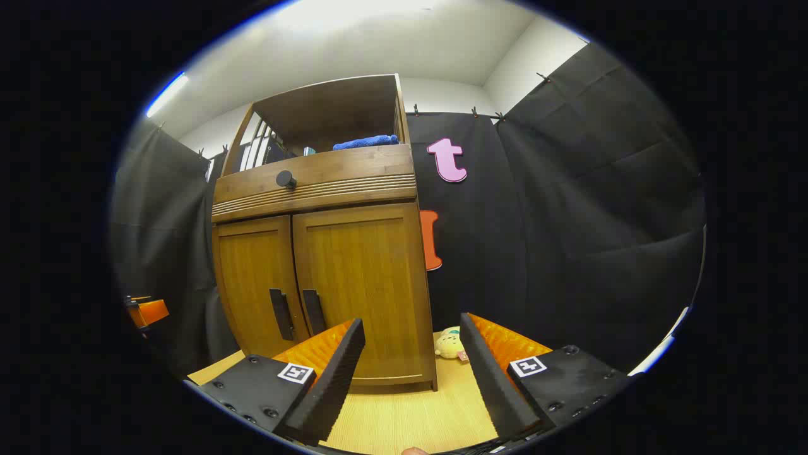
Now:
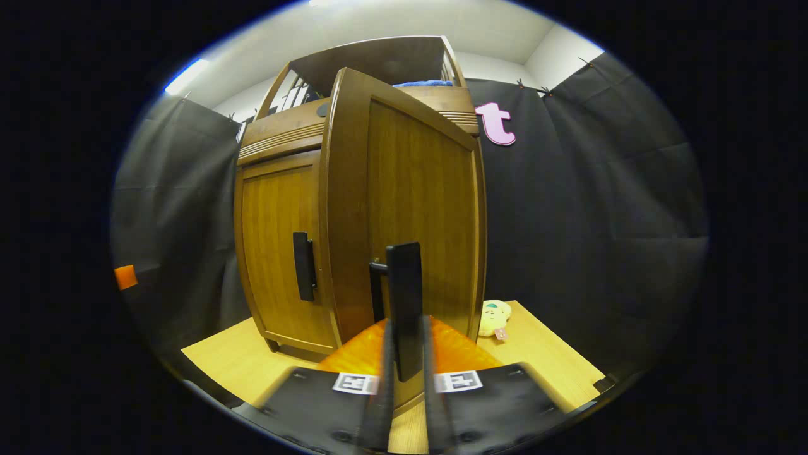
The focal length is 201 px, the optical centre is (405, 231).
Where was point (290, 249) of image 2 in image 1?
[268, 301]
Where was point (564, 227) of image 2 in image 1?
[518, 251]
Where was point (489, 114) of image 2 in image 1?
[442, 151]
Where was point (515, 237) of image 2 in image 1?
[470, 267]
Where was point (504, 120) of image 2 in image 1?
[456, 155]
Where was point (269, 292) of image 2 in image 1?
[254, 334]
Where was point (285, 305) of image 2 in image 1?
[269, 343]
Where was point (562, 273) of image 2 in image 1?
[521, 293]
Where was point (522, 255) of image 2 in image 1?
[479, 282]
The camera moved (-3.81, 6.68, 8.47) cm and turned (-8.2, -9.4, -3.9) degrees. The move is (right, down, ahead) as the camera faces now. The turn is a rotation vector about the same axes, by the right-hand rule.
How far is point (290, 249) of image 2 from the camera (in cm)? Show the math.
Same point in image 1: (268, 301)
Lens distortion: too large to triangulate
Depth ~ 35.7 cm
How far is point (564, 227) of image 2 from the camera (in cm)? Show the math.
Same point in image 1: (518, 251)
Lens distortion: too large to triangulate
Depth ~ 79.9 cm
